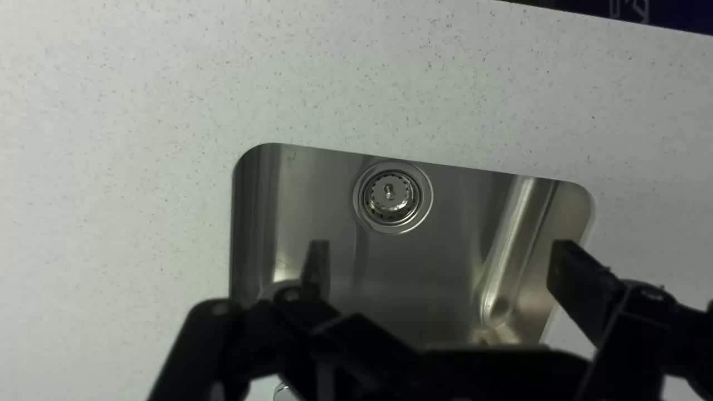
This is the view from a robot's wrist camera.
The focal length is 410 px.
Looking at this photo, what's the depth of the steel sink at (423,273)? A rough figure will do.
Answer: Around 64 cm.
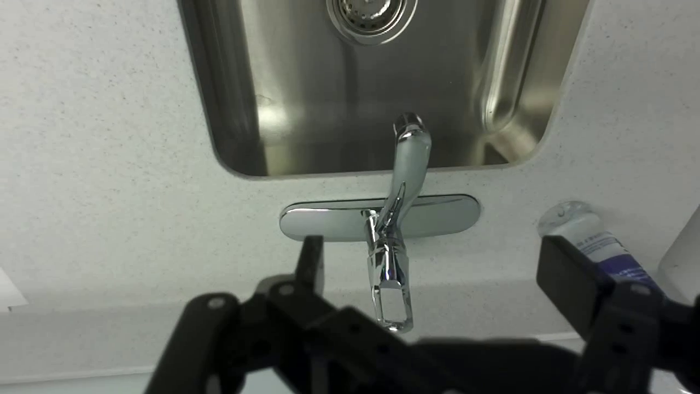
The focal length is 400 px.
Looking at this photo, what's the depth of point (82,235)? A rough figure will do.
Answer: Around 50 cm.
